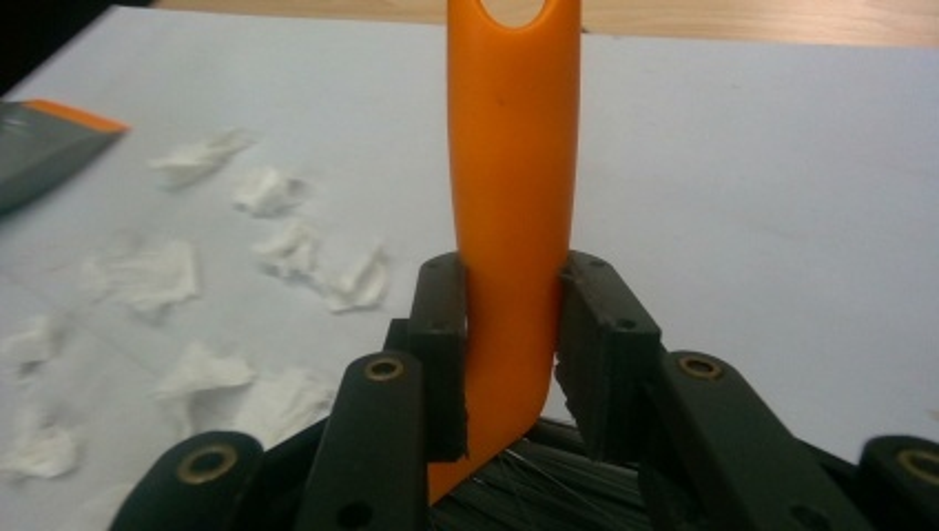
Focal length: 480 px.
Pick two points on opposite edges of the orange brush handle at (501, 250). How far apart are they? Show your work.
Physical size ≈ 2.1 cm
Edges: (460, 249), (566, 253)
Size in the image = √((566 - 460)² + (253 - 249)²) = 106 px
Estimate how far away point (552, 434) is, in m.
0.18
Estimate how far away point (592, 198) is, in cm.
23.9
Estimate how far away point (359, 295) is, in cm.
24.2
